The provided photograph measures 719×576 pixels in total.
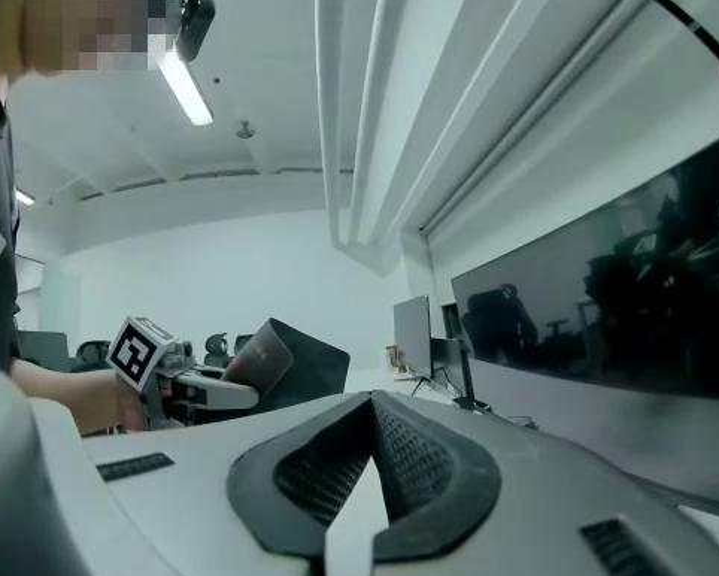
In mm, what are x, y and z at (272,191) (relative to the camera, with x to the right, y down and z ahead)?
(-1116, -1211, 2640)

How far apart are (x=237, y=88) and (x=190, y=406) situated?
266.9 centimetres

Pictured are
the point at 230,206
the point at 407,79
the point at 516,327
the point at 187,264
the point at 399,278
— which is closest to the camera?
the point at 516,327

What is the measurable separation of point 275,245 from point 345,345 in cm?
136.7

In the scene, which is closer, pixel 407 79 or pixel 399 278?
pixel 407 79

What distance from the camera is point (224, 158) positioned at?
2.61m

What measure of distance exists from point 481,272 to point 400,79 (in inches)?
40.58

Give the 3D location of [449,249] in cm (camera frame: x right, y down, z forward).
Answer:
(58.2, -24.5, 137.4)

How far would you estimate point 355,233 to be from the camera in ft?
7.40

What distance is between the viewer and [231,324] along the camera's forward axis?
7.441ft

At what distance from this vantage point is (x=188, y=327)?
7.252 feet

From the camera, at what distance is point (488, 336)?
45.3 centimetres

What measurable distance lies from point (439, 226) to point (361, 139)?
0.79 m

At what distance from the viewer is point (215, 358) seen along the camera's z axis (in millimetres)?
1630

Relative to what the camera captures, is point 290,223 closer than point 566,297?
No

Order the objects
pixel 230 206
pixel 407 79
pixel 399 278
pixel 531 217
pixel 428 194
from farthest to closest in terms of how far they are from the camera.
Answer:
1. pixel 230 206
2. pixel 399 278
3. pixel 428 194
4. pixel 407 79
5. pixel 531 217

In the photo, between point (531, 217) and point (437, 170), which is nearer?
point (531, 217)

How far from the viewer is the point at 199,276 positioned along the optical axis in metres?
2.33

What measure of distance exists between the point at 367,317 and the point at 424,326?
1.47 meters

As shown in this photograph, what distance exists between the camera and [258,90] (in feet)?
5.48

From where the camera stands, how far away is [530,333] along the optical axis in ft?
1.07

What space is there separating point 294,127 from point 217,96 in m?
0.91

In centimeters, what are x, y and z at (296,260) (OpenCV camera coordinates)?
(-70.9, -30.6, 246.7)
